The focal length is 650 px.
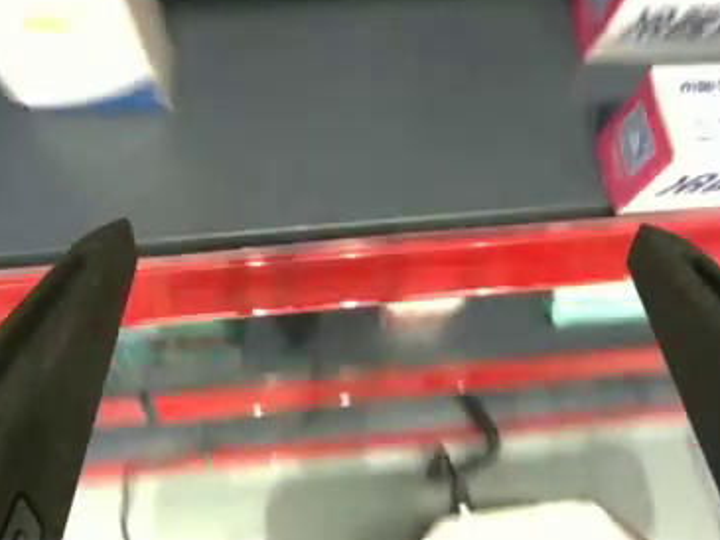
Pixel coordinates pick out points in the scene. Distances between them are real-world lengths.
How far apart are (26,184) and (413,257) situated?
185 millimetres

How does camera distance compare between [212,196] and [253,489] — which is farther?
[253,489]

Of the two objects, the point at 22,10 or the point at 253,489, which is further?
the point at 253,489

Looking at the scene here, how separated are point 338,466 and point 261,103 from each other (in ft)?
2.936

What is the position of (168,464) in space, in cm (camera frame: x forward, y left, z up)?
(100.6, 30.2, -30.8)

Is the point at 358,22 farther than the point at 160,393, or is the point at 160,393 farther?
the point at 160,393

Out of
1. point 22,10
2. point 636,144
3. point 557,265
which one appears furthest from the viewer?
point 557,265

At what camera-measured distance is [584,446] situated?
116.8 cm

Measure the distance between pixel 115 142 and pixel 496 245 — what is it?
0.622ft

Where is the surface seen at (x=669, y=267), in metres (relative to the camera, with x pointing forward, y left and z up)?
(0.112, -0.053, 0.001)

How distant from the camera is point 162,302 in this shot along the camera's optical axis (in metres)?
0.302

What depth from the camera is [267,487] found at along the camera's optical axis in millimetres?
1090

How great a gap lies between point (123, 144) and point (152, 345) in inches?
13.47

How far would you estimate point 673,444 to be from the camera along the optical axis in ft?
3.890

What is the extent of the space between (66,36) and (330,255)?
0.146 m

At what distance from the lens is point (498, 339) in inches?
27.82

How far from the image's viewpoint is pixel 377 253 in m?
0.302

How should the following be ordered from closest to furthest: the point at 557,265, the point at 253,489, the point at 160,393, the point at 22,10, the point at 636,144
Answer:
the point at 22,10, the point at 636,144, the point at 557,265, the point at 160,393, the point at 253,489

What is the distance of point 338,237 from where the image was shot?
0.299 meters

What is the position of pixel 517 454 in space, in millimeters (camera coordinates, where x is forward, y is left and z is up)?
(1152, -281, -328)

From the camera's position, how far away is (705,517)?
116.7 cm

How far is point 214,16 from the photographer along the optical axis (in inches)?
13.23

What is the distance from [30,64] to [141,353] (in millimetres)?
404
